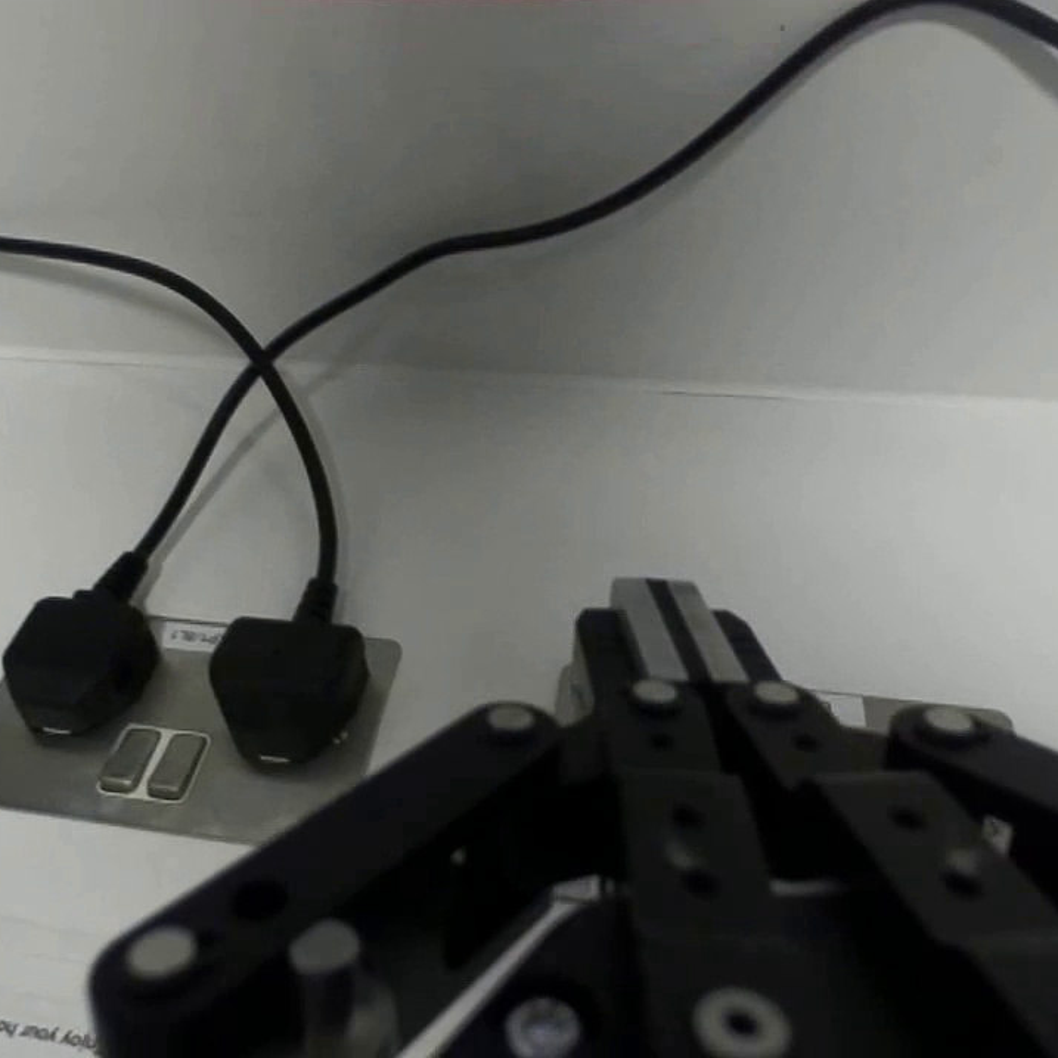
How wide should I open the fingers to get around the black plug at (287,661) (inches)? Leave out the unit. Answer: 2.0
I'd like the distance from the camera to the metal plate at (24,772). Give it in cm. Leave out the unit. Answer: 34.6
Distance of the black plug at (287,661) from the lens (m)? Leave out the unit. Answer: 0.338
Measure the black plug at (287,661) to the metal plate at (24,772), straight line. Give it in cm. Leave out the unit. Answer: 9.9
